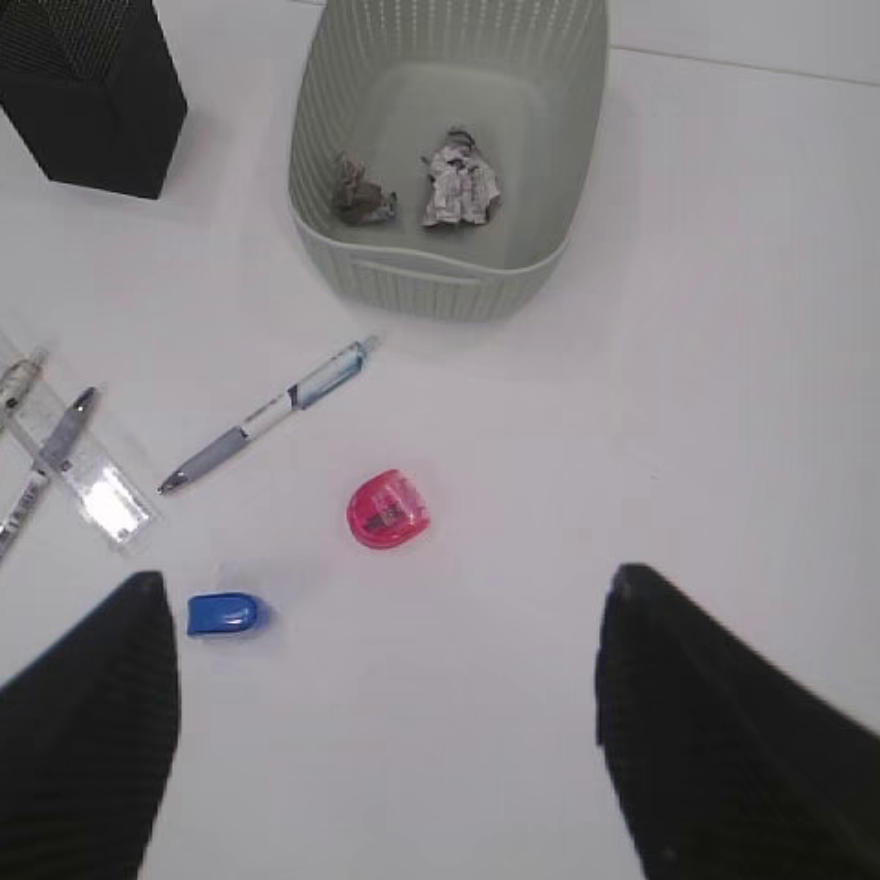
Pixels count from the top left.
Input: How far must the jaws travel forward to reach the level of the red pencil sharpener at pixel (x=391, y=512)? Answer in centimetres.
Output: 31.3
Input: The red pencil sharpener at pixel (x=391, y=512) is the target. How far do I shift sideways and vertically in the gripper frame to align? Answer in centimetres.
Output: 1.1 to the right / 17.7 down
